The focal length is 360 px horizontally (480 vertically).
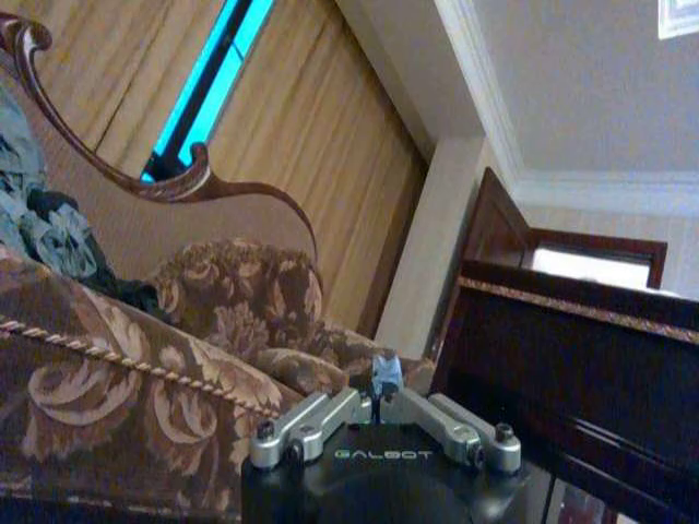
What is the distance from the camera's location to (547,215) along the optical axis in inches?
126.51

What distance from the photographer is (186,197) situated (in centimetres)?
157.3

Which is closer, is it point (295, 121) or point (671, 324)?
point (671, 324)

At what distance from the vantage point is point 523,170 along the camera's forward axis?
3.386 metres

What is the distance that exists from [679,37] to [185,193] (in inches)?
108.26

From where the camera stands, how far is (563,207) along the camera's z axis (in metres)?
3.155

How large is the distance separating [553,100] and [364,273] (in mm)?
1878

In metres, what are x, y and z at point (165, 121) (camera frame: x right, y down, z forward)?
(-1.038, -0.602, 1.961)

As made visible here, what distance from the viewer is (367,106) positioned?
315.4cm

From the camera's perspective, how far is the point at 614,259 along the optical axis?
9.192ft

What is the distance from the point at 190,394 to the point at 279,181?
206.0cm

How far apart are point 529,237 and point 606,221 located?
0.593 meters

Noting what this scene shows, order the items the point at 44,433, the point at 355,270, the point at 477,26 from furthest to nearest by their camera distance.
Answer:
the point at 355,270, the point at 477,26, the point at 44,433

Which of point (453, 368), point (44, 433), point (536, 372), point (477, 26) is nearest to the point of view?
point (44, 433)

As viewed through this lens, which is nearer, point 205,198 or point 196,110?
point 205,198

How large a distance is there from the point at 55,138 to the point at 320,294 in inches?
45.32

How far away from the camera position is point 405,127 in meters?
3.549

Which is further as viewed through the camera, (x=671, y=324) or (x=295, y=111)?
(x=295, y=111)

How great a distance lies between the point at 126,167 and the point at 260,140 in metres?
0.851

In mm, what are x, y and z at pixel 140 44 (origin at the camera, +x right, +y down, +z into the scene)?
(-1111, -873, 1848)

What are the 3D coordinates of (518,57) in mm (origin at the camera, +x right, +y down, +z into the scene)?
(1201, -1139, 2558)

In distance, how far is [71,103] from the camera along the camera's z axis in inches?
67.13

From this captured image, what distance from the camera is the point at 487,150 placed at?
9.700ft
